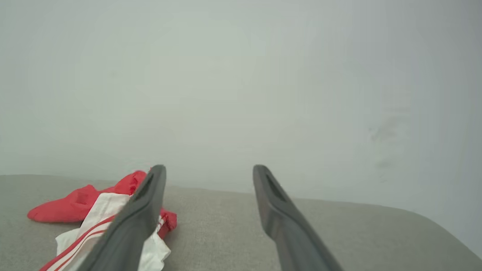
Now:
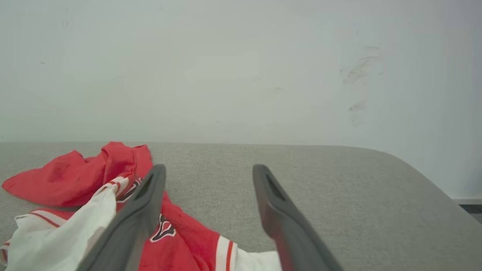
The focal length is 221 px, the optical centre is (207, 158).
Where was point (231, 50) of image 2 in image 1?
[263, 106]
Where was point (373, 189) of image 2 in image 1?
[412, 258]
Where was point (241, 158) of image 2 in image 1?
hidden
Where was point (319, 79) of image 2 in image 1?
[347, 136]
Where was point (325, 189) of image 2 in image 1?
[363, 254]
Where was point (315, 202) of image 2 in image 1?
[354, 269]
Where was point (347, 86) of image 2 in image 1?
[375, 143]
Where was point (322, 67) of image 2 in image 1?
[351, 125]
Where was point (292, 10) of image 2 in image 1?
[322, 74]
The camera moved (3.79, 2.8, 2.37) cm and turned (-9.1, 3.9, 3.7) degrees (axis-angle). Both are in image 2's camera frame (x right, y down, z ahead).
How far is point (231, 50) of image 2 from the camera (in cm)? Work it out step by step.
Same point in image 1: (263, 106)
Lens distortion: small
With the camera's turn undone = (263, 106) rotated by (9.1, -3.9, -3.7) degrees = (245, 65)
Parallax in y = 65 - 50 = 15 px
Pixels from centre = 65 - 158 = -93 px
Depth = (focal length * move down - pixels from centre * move ahead) / parallax = (221 * 2.8 - (-93) * 2.37) / 15 = (618.8 - (-220.41)) / 15 = 839.21 / 15 = 55.9 cm
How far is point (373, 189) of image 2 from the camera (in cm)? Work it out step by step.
Same point in image 1: (412, 258)
Lens distortion: too large to triangulate
Depth ~ 31.4 cm
